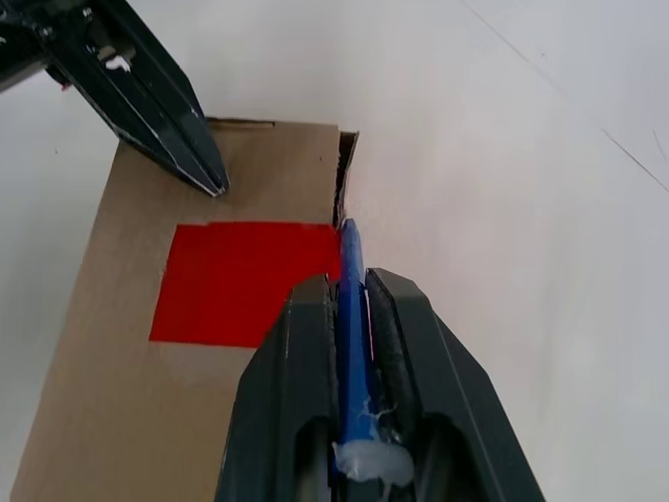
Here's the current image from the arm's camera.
The distance from the camera to point (108,207) is 5.6 in.
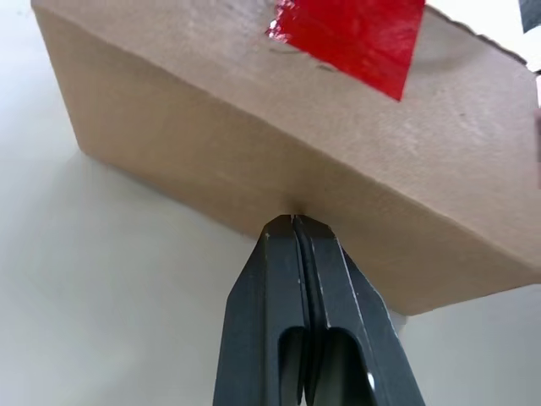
The distance from the camera to point (244,30) is 3.3 in.
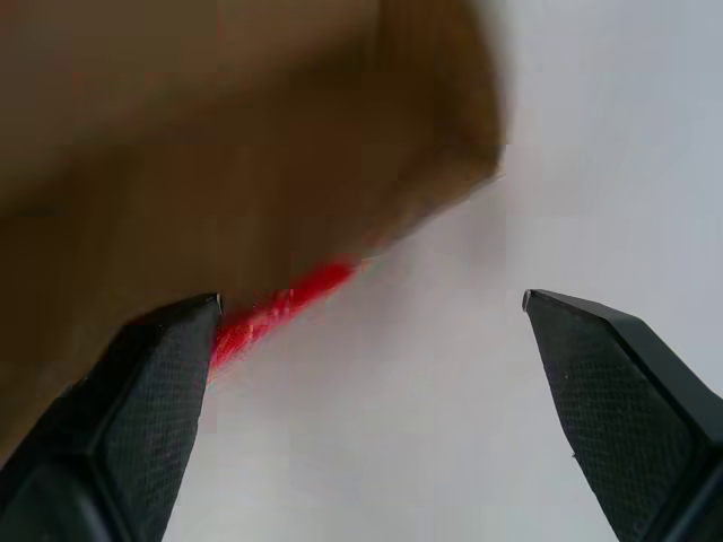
The distance from the camera to point (145,427) is 2.5 in.
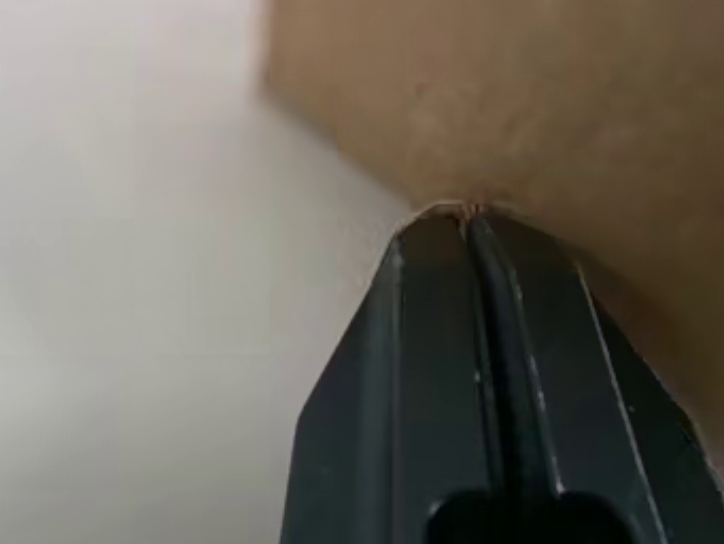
The distance from the camera to point (635,275) is 3.3 in.
